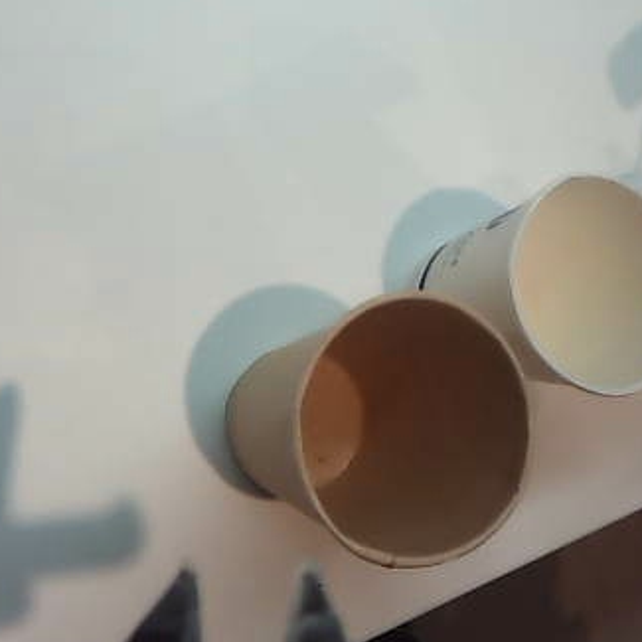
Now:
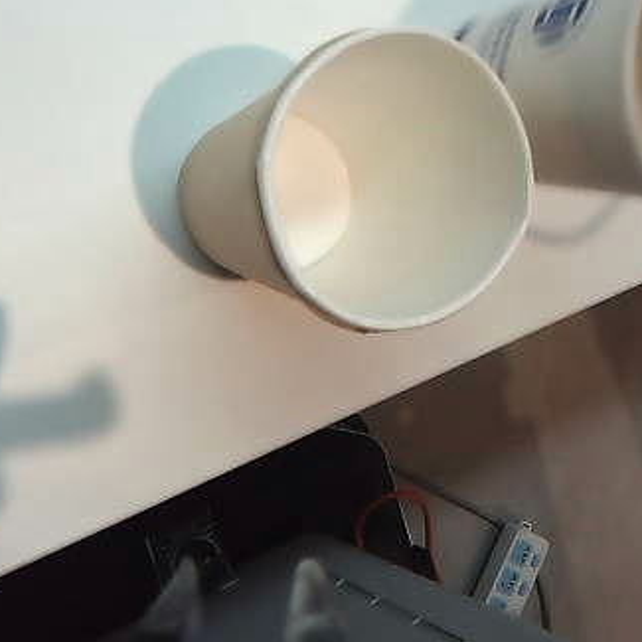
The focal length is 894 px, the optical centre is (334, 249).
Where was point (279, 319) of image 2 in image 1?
[316, 534]
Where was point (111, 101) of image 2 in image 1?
[169, 332]
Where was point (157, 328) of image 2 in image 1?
[201, 545]
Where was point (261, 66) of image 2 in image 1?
[303, 296]
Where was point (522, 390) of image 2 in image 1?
[571, 586]
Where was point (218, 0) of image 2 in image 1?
[265, 241]
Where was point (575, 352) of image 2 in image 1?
[625, 546]
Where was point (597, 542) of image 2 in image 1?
out of view
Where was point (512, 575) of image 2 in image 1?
out of view
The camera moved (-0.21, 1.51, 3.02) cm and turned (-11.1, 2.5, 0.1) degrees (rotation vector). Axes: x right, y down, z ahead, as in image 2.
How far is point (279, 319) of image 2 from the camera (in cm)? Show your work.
In image 1: (316, 534)
Lens distortion: small
Without the rotation = (316, 534) rotated by (11.1, -2.5, -0.1) degrees = (279, 353)
Parallax in y = 353 - 319 = 34 px
Pixels from centre = 353 - 249 = 104 px
Depth = (focal length * move down - pixels from centre * move ahead) / parallax = (894 * 1.51 - 104 * 3.02) / 34 = (1349.94 - 314.08) / 34 = 1035.86 / 34 = 30.5 cm
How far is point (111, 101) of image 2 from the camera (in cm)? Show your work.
In image 1: (169, 332)
Lens distortion: small
Without the rotation = (169, 332) rotated by (11.1, -2.5, -0.1) degrees = (128, 159)
Parallax in y = 159 - 101 = 58 px
Pixels from centre = 159 - 249 = -90 px
Depth = (focal length * move down - pixels from centre * move ahead) / parallax = (894 * 1.51 - (-90) * 3.02) / 58 = (1349.94 - (-271.8)) / 58 = 1621.74 / 58 = 28.0 cm
